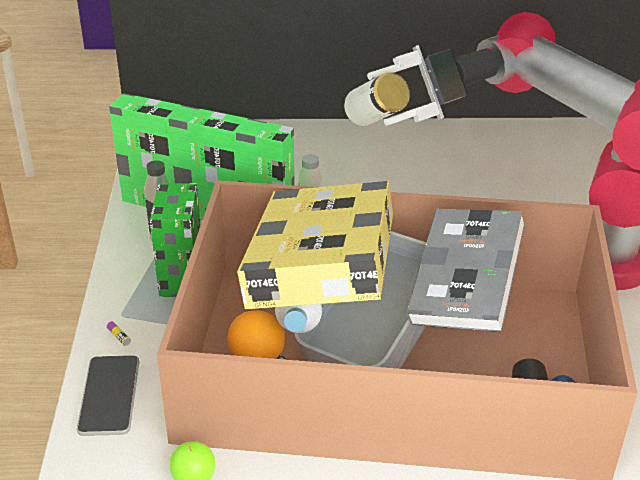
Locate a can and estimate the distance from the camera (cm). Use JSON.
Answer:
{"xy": [377, 99], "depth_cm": 159.9}

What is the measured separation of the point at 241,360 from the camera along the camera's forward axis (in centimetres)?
124.9

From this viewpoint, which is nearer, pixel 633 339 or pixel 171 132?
pixel 633 339

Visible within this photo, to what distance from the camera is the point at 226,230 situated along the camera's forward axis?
1620 millimetres

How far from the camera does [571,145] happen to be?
6.522ft

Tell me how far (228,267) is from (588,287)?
58.6cm

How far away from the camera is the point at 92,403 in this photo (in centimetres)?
140.8

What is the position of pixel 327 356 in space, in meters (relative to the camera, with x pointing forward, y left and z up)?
(1.396, -0.011, -0.165)

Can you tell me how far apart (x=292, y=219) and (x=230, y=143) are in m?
0.281

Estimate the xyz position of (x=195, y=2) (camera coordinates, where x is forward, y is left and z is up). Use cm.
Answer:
(190.2, 24.0, 45.8)

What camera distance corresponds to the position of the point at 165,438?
136.8 cm

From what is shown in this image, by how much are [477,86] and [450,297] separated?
780mm

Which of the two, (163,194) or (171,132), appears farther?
(171,132)

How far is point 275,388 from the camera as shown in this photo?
1.271 metres

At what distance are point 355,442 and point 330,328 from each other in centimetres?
21.8

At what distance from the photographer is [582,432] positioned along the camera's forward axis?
1260mm

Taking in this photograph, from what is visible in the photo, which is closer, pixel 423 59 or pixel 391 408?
pixel 391 408

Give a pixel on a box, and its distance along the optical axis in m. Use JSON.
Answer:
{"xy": [173, 233], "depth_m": 1.527}

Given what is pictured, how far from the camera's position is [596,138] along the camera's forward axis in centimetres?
201.0
